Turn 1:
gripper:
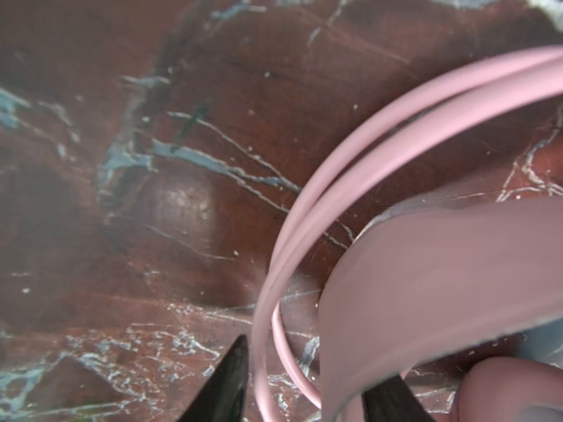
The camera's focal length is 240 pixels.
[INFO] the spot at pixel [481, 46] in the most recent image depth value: 7 centimetres
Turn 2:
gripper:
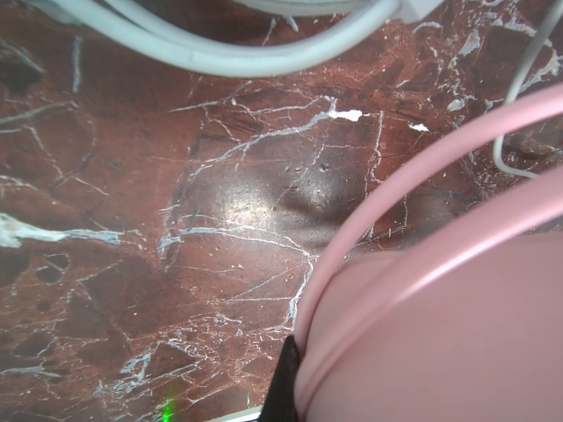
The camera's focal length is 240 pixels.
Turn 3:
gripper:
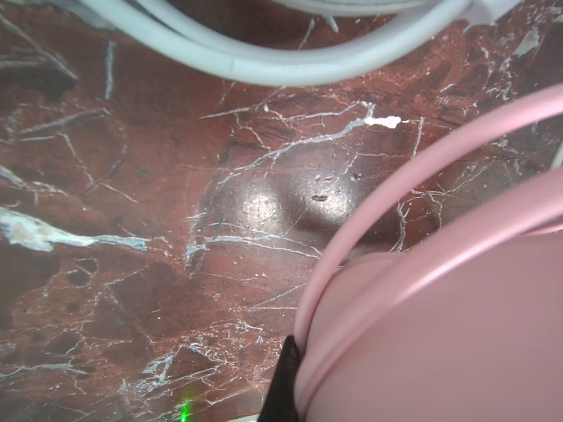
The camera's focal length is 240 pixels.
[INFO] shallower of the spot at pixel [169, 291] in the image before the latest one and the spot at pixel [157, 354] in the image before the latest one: the spot at pixel [169, 291] in the image before the latest one
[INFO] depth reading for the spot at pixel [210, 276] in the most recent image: 17 centimetres
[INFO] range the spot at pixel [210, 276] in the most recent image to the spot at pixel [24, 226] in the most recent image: 10 centimetres
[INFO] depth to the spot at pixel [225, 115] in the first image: 7 centimetres
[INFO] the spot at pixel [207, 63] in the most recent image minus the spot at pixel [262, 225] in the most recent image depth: -8 centimetres
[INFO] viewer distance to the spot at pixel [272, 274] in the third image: 17 centimetres
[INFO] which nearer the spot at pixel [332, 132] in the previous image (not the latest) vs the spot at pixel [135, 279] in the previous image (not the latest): the spot at pixel [332, 132] in the previous image (not the latest)
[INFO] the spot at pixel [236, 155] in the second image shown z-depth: 14 centimetres
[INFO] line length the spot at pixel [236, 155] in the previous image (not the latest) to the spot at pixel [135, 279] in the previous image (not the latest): 11 centimetres
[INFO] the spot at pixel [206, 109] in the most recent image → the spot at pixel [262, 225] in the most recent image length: 7 centimetres
